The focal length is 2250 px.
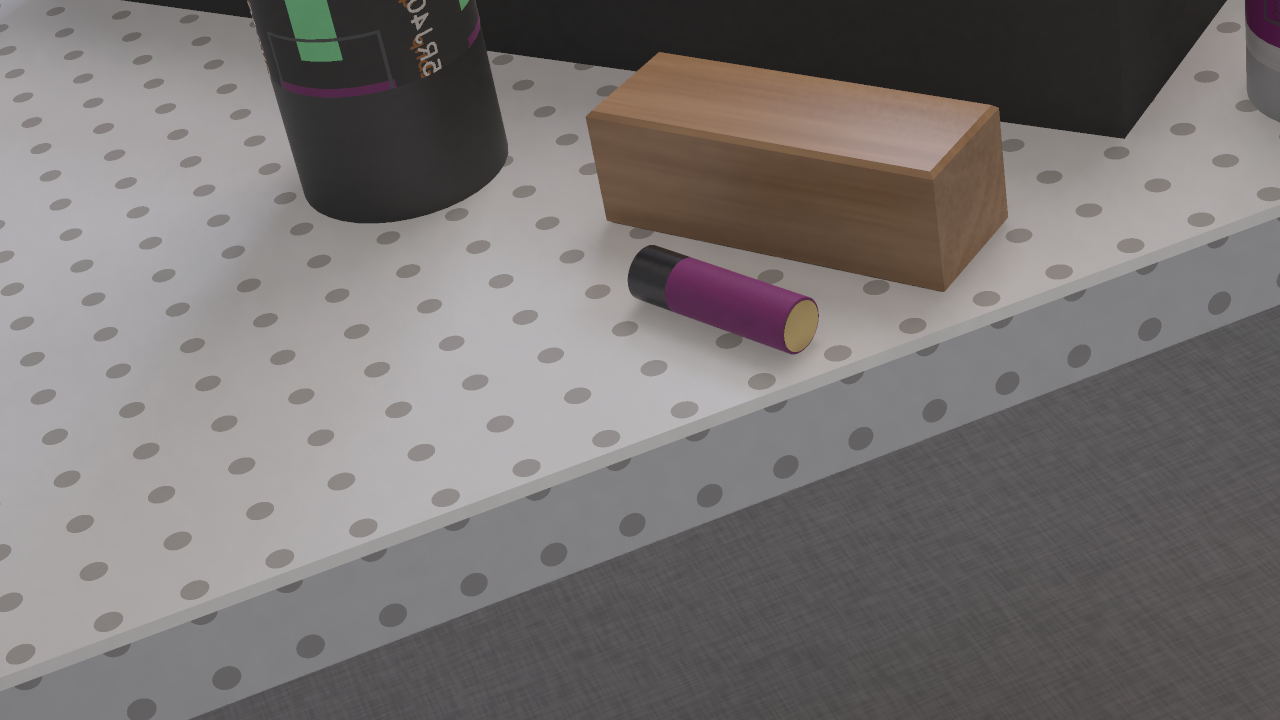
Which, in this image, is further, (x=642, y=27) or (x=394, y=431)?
(x=642, y=27)

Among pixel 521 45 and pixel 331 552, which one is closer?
pixel 331 552

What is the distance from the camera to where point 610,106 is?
58.2 cm

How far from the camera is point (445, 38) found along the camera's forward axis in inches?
23.68

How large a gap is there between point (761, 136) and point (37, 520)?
19.8 centimetres

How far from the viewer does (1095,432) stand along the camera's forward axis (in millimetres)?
1747

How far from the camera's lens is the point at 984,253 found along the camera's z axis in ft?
1.840

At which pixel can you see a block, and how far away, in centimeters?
(802,168), 55.1 centimeters

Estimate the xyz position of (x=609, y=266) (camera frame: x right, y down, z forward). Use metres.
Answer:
(-0.008, -0.024, 0.585)

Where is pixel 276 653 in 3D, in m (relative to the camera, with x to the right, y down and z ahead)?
(-0.082, 0.067, 0.511)

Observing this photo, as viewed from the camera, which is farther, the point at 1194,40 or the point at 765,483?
the point at 1194,40

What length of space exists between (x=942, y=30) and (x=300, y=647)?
0.784ft

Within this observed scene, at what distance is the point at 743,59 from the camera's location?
0.646 meters

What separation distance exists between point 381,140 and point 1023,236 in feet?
0.569

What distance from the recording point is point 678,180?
1.893 ft

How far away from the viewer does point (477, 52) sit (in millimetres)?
617

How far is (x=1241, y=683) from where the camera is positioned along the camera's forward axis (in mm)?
1506

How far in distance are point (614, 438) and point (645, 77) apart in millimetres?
115
